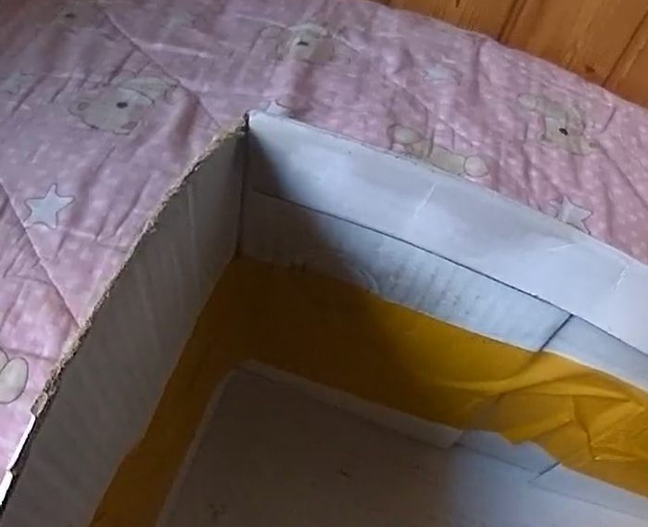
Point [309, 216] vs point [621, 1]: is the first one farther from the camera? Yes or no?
no

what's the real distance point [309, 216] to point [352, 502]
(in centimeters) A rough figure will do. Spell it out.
eleven centimetres

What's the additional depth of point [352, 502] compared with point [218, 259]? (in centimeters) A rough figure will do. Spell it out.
five centimetres

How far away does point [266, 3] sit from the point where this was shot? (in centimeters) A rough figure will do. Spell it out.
thirty-nine centimetres

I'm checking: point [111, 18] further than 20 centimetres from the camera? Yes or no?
yes

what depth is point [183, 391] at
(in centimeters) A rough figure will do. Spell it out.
fifteen centimetres

